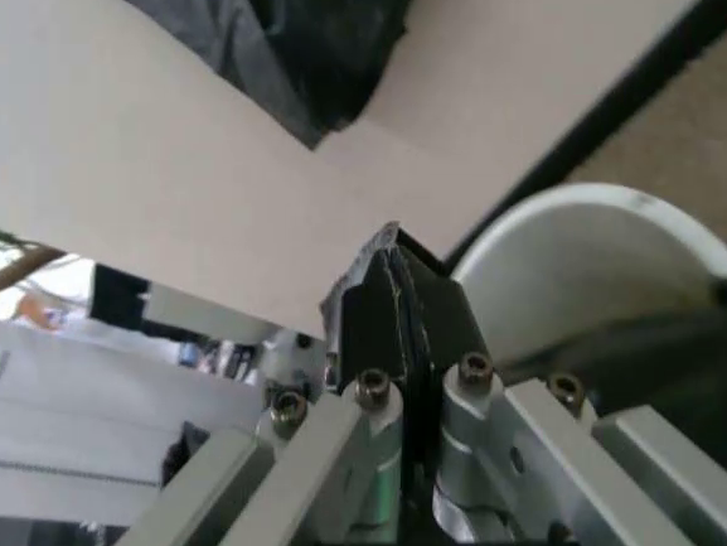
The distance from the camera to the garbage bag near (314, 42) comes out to 371 mm.
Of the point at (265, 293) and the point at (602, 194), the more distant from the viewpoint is the point at (265, 293).
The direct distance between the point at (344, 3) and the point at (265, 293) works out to 520 mm.
